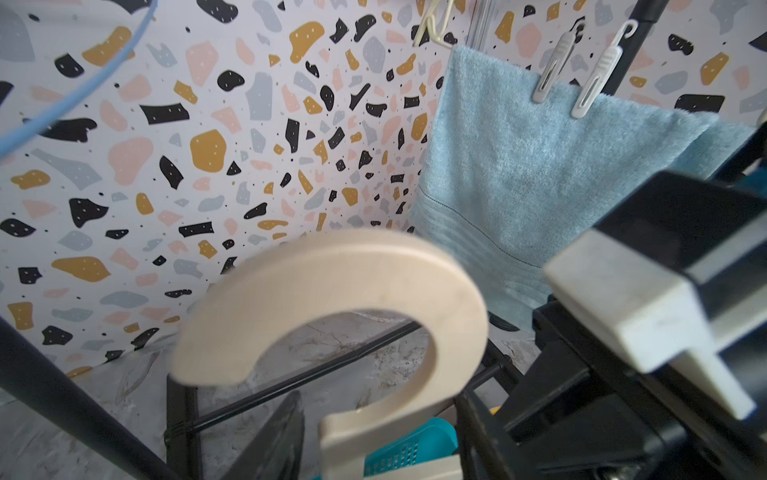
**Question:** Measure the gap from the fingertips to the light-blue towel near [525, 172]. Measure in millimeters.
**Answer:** The fingertips are 323 mm from the light-blue towel near [525, 172].

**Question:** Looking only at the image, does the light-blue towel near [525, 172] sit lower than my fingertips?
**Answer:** No.

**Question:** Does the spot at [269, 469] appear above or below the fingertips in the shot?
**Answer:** The spot at [269, 469] appears below the fingertips in the shot.

